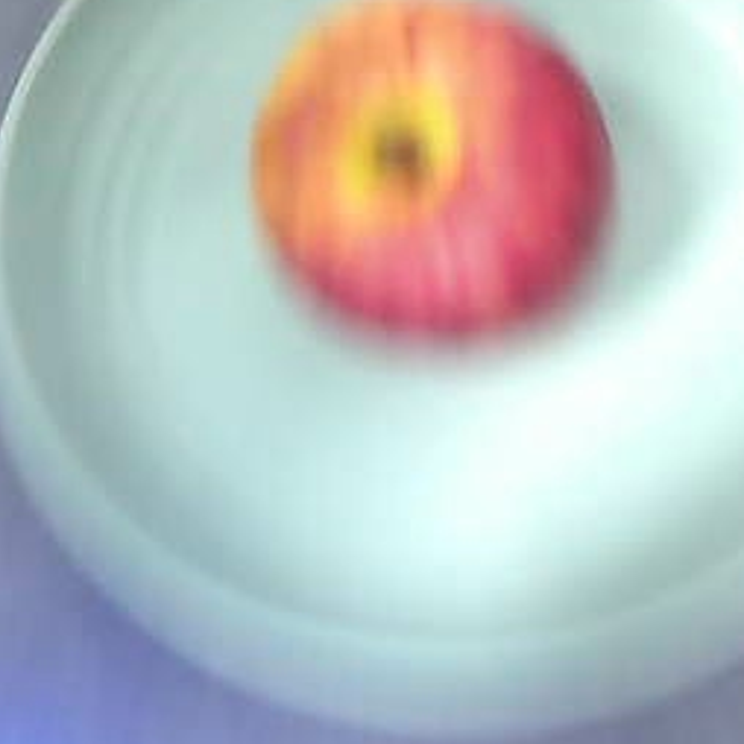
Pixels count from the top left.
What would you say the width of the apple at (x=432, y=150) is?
About 6.6 centimeters.
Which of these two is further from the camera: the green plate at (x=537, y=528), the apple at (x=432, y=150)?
The green plate.
